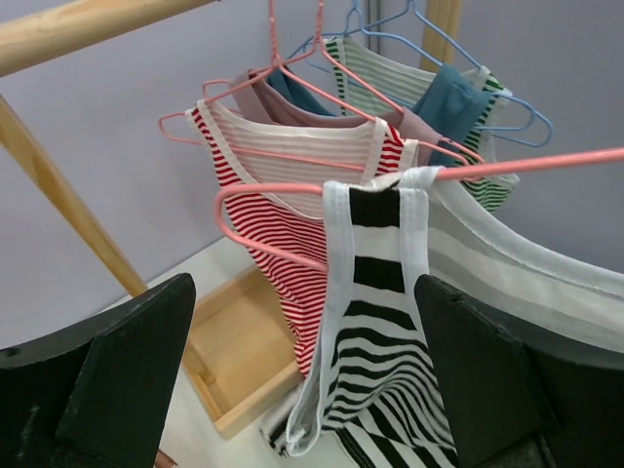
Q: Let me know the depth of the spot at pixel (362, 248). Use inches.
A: Looks like 7 in.
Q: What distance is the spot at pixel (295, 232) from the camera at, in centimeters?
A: About 56 cm.
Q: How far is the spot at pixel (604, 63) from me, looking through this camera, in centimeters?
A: That's 53 cm.
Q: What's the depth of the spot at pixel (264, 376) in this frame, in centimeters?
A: I'd estimate 65 cm.
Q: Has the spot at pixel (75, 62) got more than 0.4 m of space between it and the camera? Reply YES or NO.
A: YES.
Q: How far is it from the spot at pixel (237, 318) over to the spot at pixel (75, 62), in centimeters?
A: About 49 cm apart.
